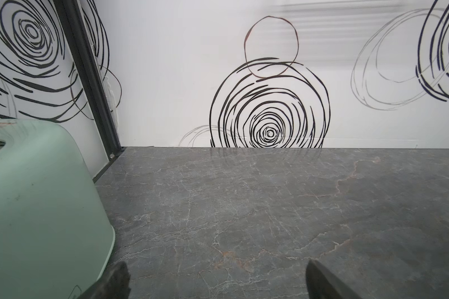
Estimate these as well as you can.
Distance from the claw tips to the mint-green toaster is estimated at 13.8 cm.
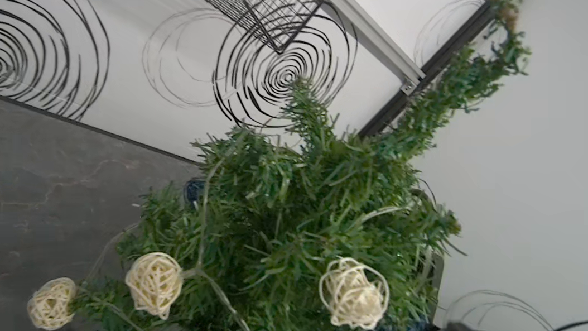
Distance from the claw tips to the cream woven ball at (48, 304) is estimated at 22.3 cm.
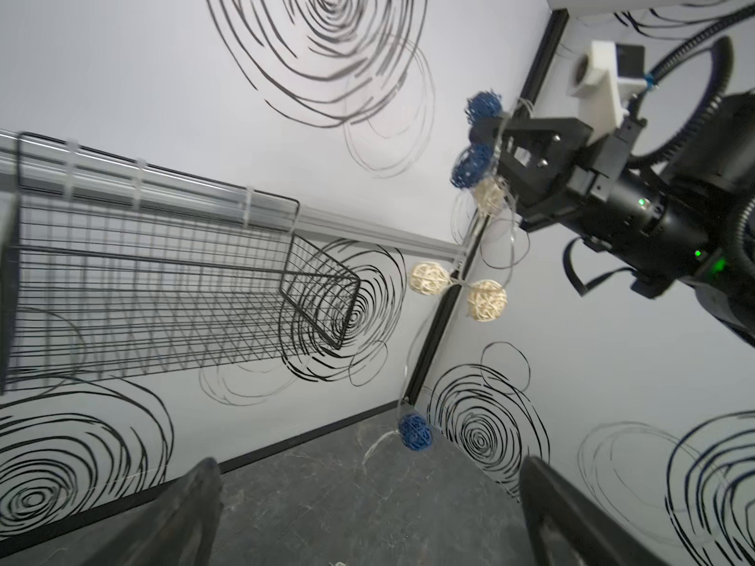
Distance from the claw tips to the cream woven ball at (486, 299) is estimated at 19.3 cm.
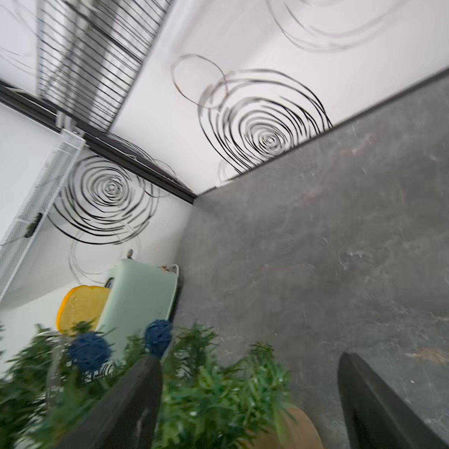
Distance from the claw tips to the blue ball at (90, 351) is estimated at 16.8 cm.
